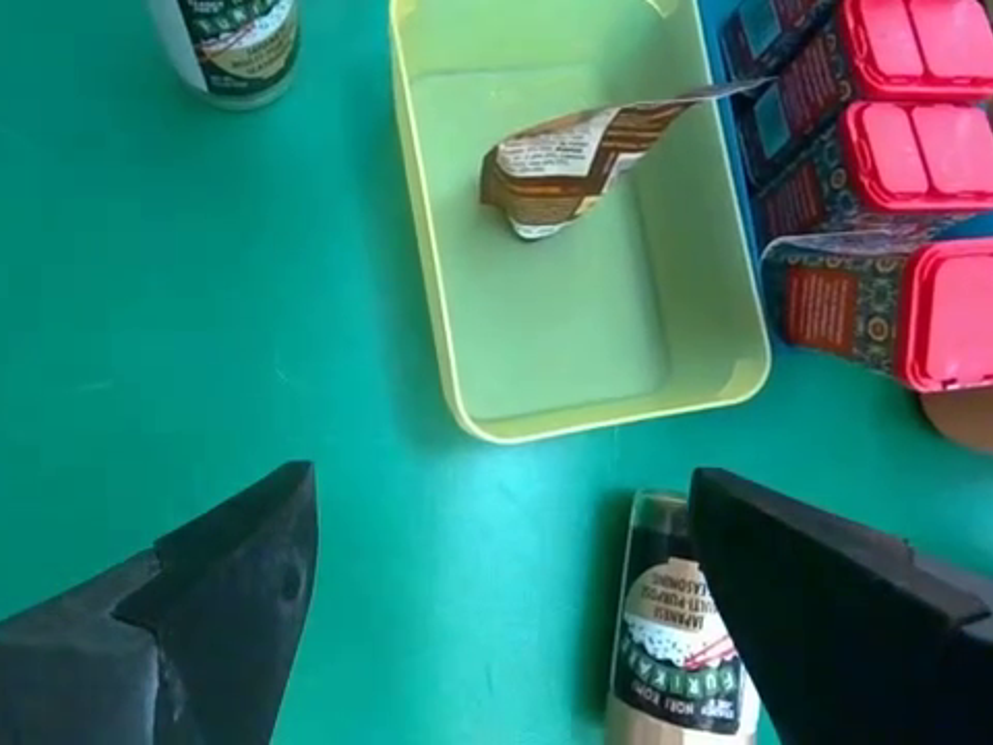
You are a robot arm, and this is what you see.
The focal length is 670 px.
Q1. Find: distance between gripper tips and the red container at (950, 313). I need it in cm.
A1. 17.9

